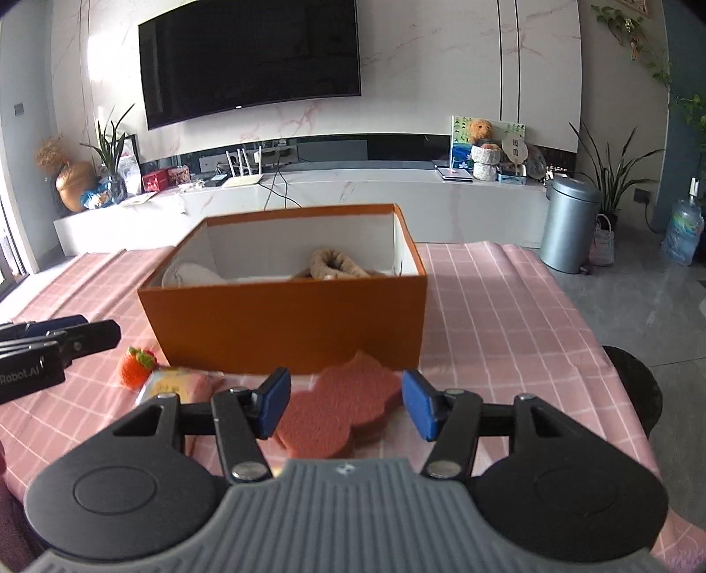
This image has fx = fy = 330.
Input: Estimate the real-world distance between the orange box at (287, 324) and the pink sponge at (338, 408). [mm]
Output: 96mm.
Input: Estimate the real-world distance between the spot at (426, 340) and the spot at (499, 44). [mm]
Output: 1621mm.
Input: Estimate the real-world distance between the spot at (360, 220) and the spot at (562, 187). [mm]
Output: 1161mm.
